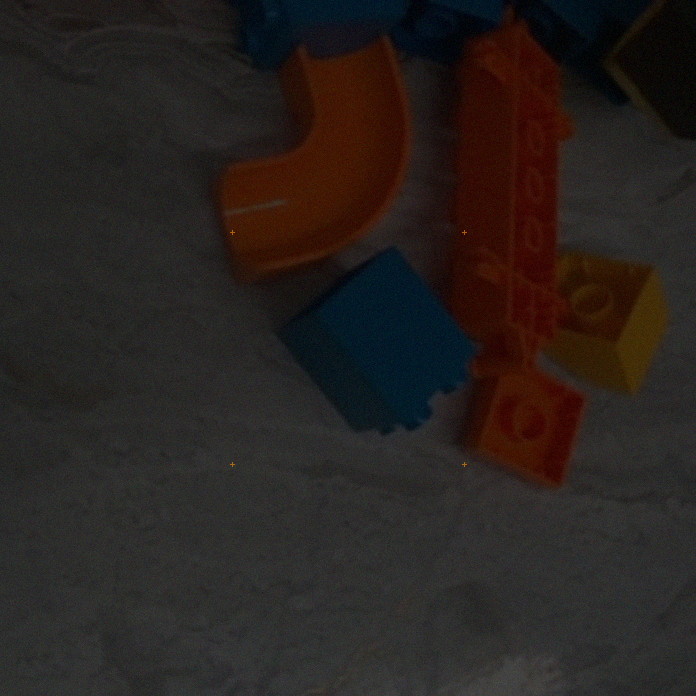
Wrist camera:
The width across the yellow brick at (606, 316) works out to 3.4 cm.
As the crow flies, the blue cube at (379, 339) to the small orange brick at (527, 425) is 6.9 cm.
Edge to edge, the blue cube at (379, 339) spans 4.2 cm.
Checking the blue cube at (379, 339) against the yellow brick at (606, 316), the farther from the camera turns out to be the yellow brick.
